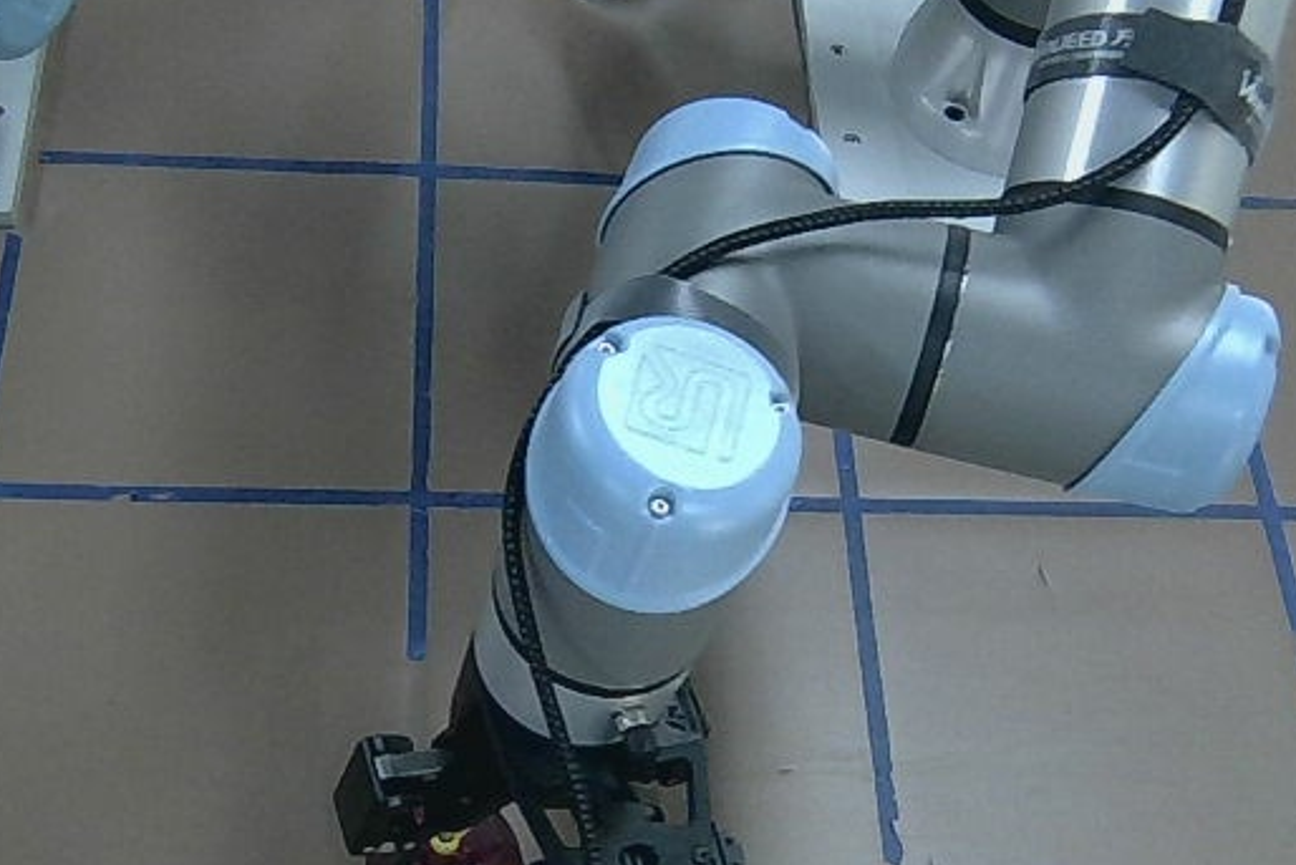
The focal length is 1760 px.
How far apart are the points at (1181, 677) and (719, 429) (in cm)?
53.1
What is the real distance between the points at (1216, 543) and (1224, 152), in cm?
46.2
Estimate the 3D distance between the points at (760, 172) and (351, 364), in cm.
47.0
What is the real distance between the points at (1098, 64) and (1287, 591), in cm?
49.9
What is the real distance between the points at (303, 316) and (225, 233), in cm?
7.7
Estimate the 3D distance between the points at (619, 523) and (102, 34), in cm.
80.9
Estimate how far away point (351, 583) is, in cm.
94.4
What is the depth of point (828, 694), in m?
0.92
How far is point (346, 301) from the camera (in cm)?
103.6
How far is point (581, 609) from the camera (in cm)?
53.6
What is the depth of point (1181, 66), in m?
0.54
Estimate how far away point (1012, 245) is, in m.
0.57
